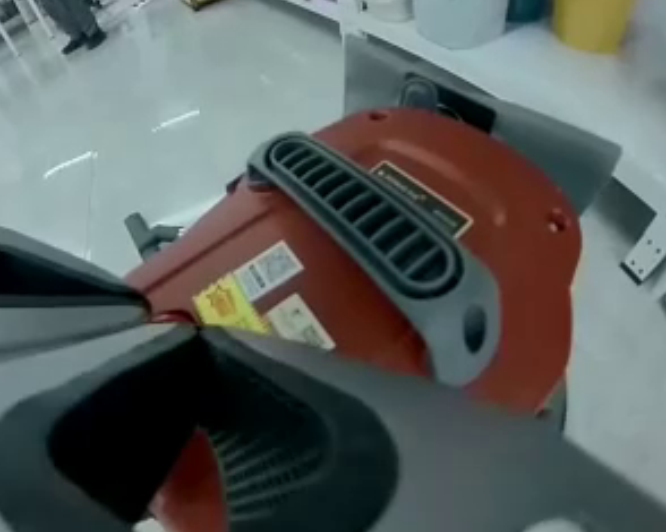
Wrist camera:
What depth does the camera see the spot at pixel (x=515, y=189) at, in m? 0.174 m
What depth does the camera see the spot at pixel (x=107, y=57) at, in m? 1.497 m
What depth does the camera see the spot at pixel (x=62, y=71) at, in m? 1.524 m
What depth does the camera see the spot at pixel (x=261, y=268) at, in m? 0.171 m
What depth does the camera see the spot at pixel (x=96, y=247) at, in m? 0.727 m
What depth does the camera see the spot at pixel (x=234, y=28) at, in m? 1.400 m
